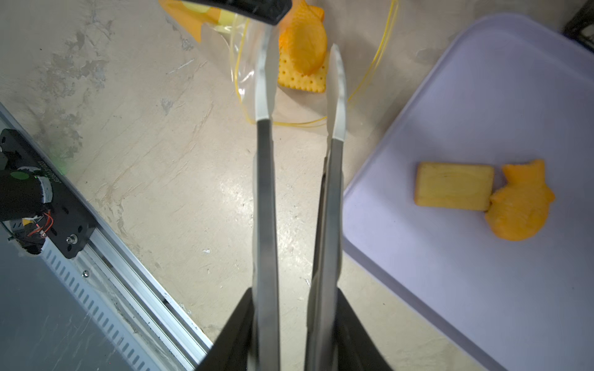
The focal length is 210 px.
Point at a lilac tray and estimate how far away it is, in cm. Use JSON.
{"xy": [481, 289], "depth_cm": 18.9}
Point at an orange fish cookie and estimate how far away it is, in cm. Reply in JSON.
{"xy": [517, 205], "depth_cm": 16.2}
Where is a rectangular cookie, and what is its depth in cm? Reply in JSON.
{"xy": [454, 186], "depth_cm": 17.9}
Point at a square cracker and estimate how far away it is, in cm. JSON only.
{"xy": [300, 80], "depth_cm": 18.3}
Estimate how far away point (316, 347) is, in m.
0.075
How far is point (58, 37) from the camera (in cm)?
28.1
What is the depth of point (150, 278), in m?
0.279
